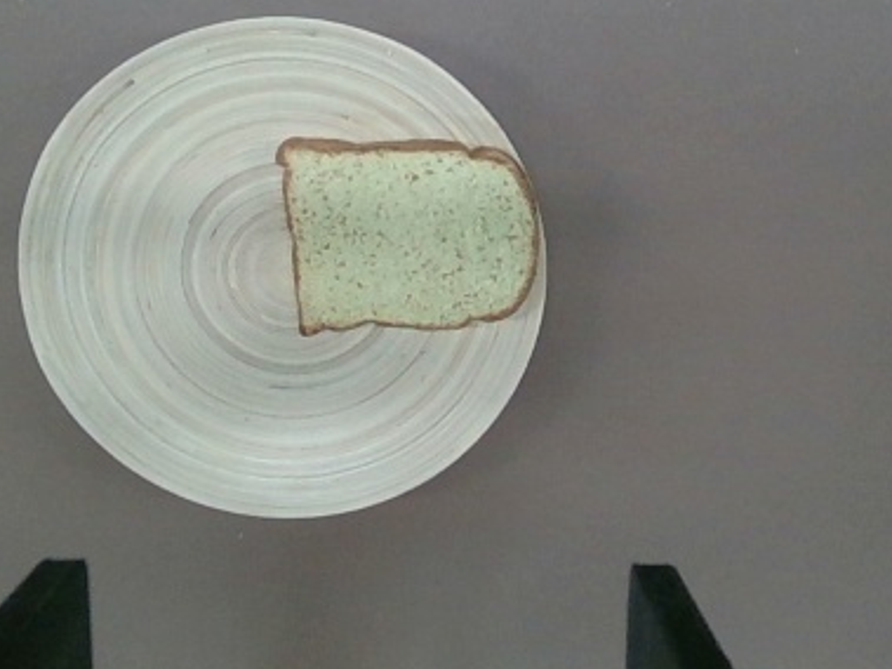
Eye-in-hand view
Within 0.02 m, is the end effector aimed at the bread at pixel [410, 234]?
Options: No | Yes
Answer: No
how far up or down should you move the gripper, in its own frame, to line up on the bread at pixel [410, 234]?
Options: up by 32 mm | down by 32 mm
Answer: up by 32 mm
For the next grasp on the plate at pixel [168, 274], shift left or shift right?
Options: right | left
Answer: left
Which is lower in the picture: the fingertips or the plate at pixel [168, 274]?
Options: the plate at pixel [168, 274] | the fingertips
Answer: the fingertips
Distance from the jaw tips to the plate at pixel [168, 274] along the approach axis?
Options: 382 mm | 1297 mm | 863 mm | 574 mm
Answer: 382 mm
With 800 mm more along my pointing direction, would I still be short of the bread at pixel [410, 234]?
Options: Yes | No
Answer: No
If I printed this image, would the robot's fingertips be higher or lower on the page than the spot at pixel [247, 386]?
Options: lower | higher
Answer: lower
